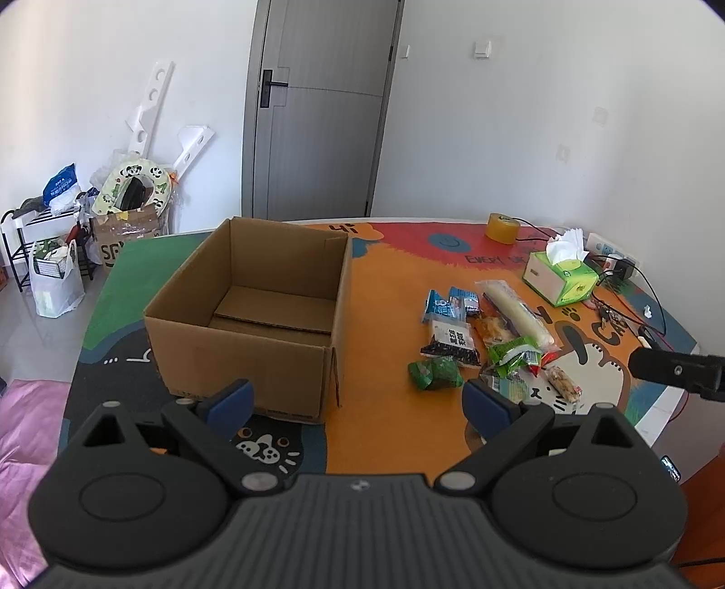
In this photo, of the empty open cardboard box at (254, 317) and the colourful table mat at (390, 422), the more distant one is the empty open cardboard box.
In this image, the depth of the spot at (538, 330) is roughly 14.6 inches.
From where the picture was taken, the grey door at (317, 109) is about 68.4 inches away.
Between the spot at (153, 325) and the spot at (247, 284), the one lying at greater depth is the spot at (247, 284).
In the real scene, the spot at (538, 330) and the grey door at (317, 109) are separated by 73.0 inches, point to point.
The photo places the spot at (618, 388) at a depth of 14.4 inches.
